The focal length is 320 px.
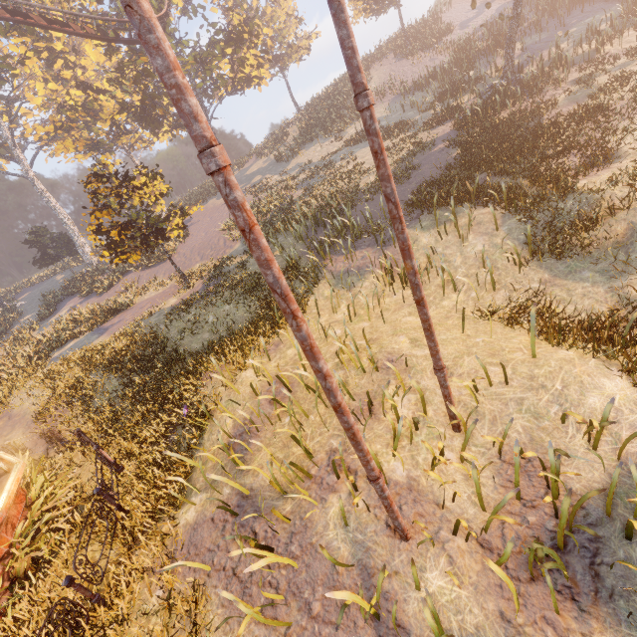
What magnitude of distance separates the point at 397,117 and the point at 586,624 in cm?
2975

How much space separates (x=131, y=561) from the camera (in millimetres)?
6742

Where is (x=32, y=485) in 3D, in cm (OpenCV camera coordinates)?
(-802, 467, 893)

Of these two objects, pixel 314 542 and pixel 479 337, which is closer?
pixel 314 542

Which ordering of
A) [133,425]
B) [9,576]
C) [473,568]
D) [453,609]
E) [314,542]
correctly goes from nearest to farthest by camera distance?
[453,609]
[473,568]
[314,542]
[9,576]
[133,425]

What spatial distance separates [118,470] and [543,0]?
4191cm

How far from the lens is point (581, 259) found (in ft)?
28.0

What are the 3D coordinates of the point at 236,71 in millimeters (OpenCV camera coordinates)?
(-7070, -21295, 27422)

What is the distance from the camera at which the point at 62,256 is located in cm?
3712

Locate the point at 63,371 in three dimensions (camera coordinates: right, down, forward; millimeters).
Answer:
(-11710, 2443, 14609)

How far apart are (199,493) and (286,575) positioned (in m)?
3.00

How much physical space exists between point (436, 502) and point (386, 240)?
32.6 feet

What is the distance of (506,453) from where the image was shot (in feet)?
17.7

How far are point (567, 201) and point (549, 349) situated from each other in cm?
579

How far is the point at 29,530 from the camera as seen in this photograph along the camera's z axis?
775 centimetres

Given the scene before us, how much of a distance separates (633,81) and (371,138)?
1756 centimetres

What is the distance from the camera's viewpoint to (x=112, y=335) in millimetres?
16953

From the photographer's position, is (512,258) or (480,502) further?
(512,258)

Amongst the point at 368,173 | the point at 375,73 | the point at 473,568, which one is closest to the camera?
the point at 473,568

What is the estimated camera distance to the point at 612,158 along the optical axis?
10648mm

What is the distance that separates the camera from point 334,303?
10922 mm

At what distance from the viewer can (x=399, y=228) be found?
13.4 ft
